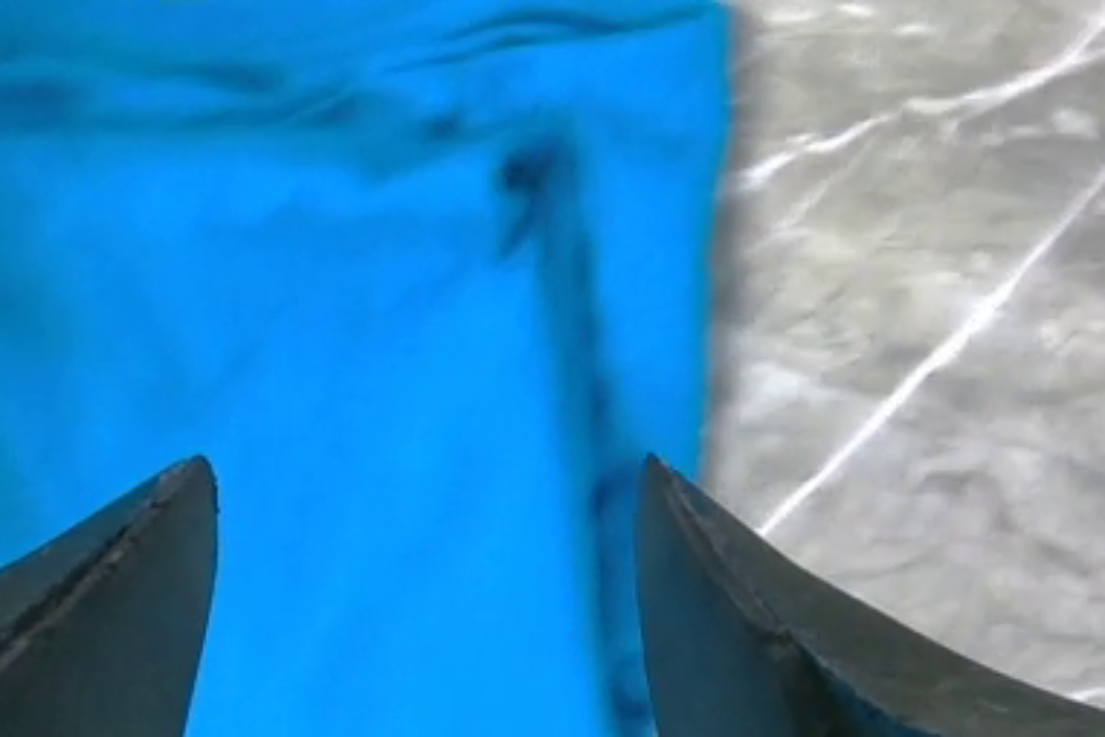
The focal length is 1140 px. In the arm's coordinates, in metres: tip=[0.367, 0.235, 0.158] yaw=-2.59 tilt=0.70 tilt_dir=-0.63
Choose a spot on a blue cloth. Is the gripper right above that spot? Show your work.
Blue cloth: at (352, 230)
Spot straight below the gripper: (609, 307)
Gap right in the image ≈ -0.057 m
Gap up in the image ≈ 0.018 m
Image right, in the arm's axes = (cos(yaw), sin(yaw)) = (cos(-2.59), sin(-2.59)) = (-0.852, -0.524)
Image up, in the arm's axes = (-sin(yaw), cos(yaw)) = (0.524, -0.852)
Move = gap right × image right + gap up × image up = -0.057 × (-0.852, -0.524) + 0.018 × (0.524, -0.852) = (0.058, 0.015) m
Target = tip + move = (0.367, 0.235) + (0.058, 0.015) = (0.425, 0.250) m
Length of the move = √(0.058² + 0.015²) = 0.060 m
Lined up (within 0.02 m)? 0.060 ≥ 0.02, so no
